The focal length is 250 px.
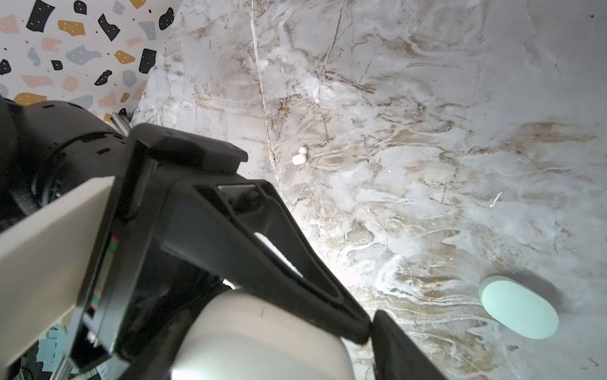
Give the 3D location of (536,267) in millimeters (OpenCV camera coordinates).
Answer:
(237, 74, 285)

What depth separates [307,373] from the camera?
0.235 ft

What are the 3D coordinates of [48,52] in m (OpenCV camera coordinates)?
(-0.485, -0.244, 0.431)

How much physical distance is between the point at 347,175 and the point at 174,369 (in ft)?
1.012

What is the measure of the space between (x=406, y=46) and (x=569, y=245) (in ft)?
0.858

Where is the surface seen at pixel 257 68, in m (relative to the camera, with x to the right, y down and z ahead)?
(-0.080, -0.192, 0.416)

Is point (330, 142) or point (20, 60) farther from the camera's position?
point (20, 60)

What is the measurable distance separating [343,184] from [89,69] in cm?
57.8

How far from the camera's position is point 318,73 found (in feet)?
1.225

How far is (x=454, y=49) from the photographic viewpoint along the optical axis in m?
0.308

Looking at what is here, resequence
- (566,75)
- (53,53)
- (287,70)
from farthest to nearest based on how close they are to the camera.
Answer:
(53,53) → (287,70) → (566,75)

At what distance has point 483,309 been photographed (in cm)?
30.3

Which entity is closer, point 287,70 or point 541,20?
point 541,20

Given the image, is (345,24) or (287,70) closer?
(345,24)

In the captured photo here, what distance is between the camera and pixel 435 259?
0.320 meters

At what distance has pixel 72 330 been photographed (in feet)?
0.351

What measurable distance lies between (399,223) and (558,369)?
0.624ft

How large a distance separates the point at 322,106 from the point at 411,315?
28.1 cm

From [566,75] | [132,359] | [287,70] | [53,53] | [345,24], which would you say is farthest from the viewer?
[53,53]

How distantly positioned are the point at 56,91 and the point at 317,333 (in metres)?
0.690

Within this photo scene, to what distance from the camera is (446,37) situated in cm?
31.0

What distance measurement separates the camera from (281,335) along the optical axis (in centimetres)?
7.6

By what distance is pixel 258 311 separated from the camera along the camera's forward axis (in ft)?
0.261
